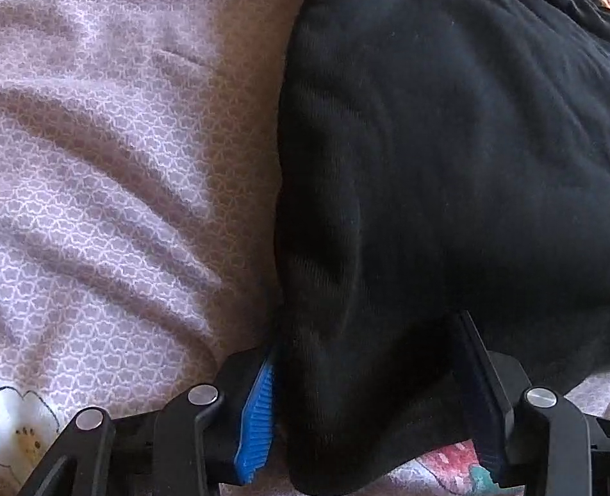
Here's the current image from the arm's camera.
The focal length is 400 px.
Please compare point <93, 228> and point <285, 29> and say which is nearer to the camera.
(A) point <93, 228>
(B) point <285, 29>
(A) point <93, 228>
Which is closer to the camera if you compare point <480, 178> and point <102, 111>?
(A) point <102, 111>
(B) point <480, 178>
(A) point <102, 111>
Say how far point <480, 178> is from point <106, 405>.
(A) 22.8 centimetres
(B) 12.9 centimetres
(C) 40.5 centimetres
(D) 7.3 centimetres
(B) 12.9 centimetres
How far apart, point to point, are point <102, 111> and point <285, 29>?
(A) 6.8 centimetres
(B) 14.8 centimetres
(A) 6.8 centimetres
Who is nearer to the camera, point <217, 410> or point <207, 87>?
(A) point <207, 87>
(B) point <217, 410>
(B) point <217, 410>
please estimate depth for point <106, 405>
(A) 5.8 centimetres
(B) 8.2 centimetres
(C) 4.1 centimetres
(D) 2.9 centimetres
(B) 8.2 centimetres
